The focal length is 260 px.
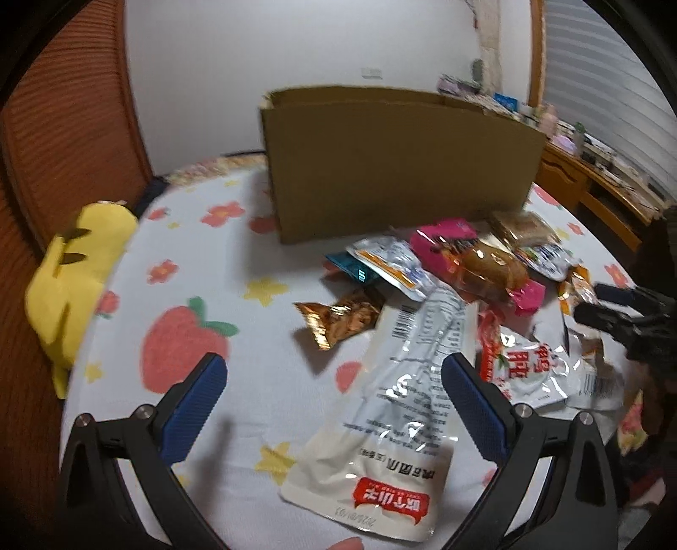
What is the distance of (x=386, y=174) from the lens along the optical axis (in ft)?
0.65

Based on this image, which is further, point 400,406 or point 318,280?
point 318,280

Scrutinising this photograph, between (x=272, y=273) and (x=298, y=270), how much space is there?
21 mm

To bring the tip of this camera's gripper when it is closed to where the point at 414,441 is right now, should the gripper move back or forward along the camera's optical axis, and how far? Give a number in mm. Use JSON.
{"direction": "back", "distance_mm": 25}

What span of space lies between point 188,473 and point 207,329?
102 mm

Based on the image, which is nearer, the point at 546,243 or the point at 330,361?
the point at 330,361

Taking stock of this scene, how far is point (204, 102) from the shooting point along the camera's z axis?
4.669ft

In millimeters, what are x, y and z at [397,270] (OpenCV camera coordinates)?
(43, -7, 178)

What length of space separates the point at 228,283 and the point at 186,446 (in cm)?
15.0

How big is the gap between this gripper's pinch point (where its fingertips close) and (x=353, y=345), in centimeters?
3.2

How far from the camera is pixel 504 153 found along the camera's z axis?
20.1 cm

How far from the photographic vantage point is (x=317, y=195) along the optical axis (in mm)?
201

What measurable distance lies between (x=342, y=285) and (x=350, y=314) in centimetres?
4.0

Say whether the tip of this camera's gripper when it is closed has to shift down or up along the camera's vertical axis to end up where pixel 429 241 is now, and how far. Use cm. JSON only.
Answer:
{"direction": "up", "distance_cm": 6.4}

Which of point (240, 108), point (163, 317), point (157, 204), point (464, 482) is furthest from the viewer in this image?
point (240, 108)

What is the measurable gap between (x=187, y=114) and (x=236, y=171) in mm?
1099

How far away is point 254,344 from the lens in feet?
0.53

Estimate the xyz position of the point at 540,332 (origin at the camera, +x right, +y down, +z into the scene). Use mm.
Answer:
(152, 38, 146)

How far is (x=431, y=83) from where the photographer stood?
5.497ft

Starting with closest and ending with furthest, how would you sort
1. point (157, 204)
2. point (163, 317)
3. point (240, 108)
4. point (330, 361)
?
1. point (330, 361)
2. point (163, 317)
3. point (157, 204)
4. point (240, 108)

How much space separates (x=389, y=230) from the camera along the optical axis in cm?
24.5

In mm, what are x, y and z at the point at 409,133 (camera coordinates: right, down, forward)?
(57, -115, 174)

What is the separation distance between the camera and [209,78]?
4.247 ft

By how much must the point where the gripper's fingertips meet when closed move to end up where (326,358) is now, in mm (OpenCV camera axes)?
(-5, 13, 23)

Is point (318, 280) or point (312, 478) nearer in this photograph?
point (312, 478)

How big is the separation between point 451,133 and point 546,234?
6.62 inches

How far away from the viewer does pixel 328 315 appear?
156 millimetres
